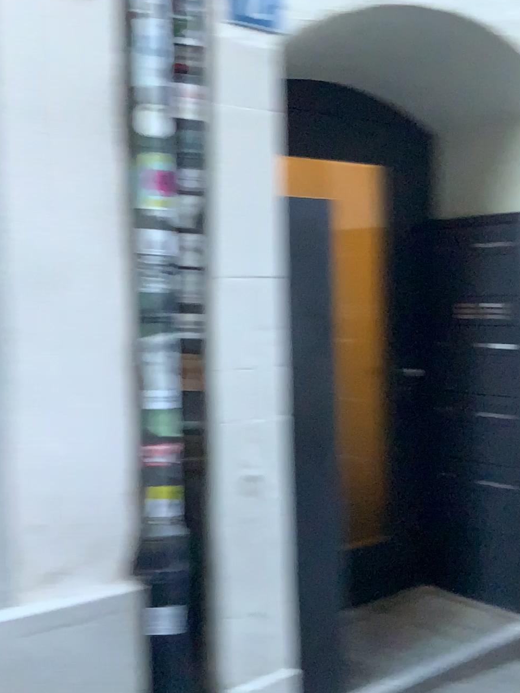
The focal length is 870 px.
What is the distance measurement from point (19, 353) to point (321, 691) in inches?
59.8

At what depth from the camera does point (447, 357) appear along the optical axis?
3683mm

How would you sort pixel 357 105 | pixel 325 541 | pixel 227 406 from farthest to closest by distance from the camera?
pixel 357 105 → pixel 325 541 → pixel 227 406

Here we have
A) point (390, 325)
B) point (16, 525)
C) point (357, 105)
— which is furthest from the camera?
point (390, 325)

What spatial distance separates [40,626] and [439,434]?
2.04 meters

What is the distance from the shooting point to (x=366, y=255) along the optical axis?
299 cm

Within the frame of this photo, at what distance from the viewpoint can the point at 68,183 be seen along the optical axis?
2.26 m

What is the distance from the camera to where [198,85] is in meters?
2.60

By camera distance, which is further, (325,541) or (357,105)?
(357,105)

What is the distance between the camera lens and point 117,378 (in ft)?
7.82

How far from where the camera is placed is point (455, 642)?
3399 millimetres

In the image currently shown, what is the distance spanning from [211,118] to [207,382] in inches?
30.4

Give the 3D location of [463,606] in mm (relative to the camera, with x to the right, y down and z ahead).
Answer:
(895, 1140, 3790)

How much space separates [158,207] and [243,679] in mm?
1519

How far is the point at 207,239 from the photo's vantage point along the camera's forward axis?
2562mm

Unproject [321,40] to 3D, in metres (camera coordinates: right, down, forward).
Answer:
(0.23, -1.13, 3.19)

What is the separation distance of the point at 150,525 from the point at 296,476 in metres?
0.47

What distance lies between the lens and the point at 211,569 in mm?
2519

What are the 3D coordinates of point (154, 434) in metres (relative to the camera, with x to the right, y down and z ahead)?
(-0.31, 0.26, 2.56)

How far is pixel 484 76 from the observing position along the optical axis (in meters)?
3.52

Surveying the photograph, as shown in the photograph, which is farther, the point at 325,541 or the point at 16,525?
the point at 325,541

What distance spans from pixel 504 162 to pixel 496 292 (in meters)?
0.58
